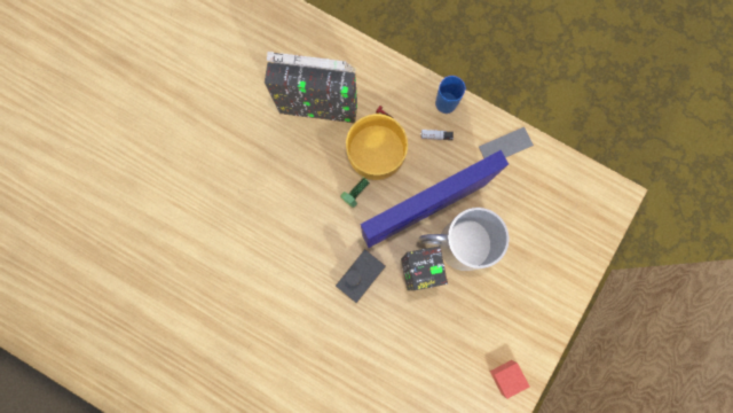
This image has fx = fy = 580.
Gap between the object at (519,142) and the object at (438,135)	4.2 centimetres
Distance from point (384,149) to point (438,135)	8.7 centimetres
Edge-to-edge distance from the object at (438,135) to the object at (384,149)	2.8 centimetres
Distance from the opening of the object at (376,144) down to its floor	4.8 centimetres
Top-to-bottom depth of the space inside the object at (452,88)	6.5 centimetres
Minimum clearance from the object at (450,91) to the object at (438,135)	3.0 centimetres
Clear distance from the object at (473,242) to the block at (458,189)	2.3 centimetres
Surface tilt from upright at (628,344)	0 degrees
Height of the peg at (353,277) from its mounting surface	6.3 centimetres
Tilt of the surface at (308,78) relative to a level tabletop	0 degrees
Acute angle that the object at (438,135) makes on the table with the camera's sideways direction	3 degrees
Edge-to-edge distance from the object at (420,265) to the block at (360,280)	2.5 centimetres
